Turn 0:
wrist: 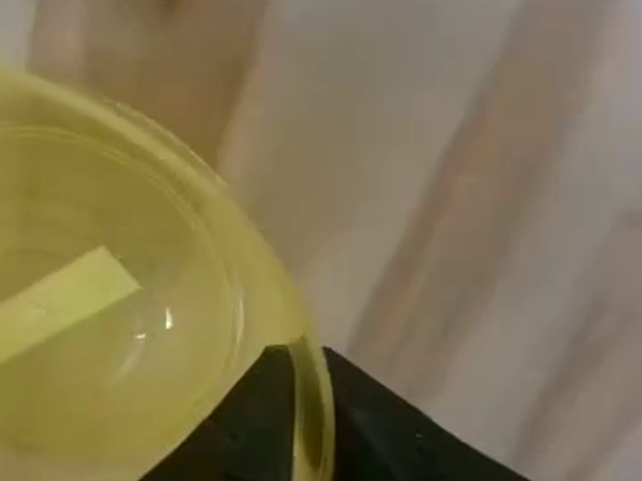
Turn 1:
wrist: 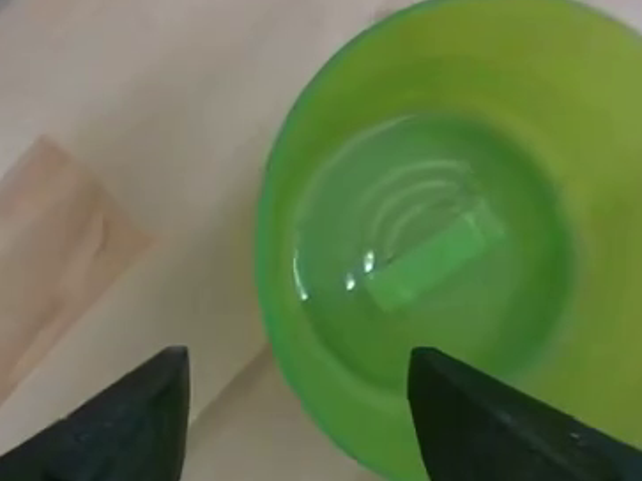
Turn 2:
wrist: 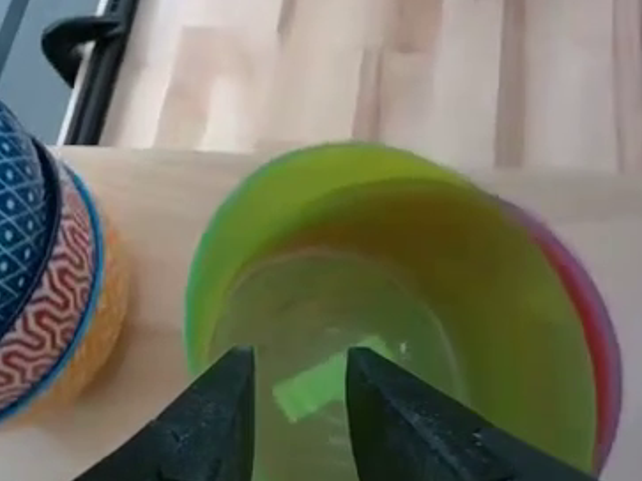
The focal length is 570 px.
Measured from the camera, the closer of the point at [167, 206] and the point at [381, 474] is the point at [381, 474].
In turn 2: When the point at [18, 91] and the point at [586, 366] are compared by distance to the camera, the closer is the point at [586, 366].
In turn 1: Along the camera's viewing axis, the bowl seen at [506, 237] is 18.4 cm out.
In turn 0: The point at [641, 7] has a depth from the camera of 12.9 cm.
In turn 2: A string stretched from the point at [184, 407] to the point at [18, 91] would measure 189.8 cm.
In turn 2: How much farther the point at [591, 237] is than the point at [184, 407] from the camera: 15.7 cm.
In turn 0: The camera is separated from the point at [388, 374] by 15.6 cm.
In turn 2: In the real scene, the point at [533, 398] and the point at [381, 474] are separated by 9.8 cm, point to point.
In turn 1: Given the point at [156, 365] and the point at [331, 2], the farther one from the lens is the point at [331, 2].
